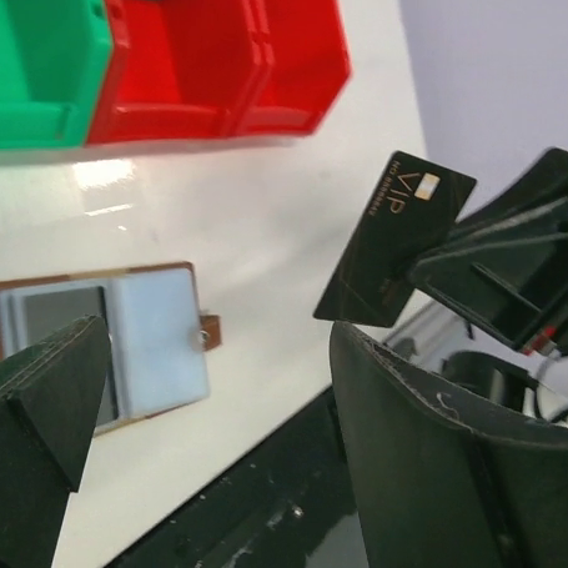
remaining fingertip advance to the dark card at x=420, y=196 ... 83 mm
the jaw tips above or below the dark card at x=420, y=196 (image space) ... Below
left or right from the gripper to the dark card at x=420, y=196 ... Right
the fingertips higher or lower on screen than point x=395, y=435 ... Higher
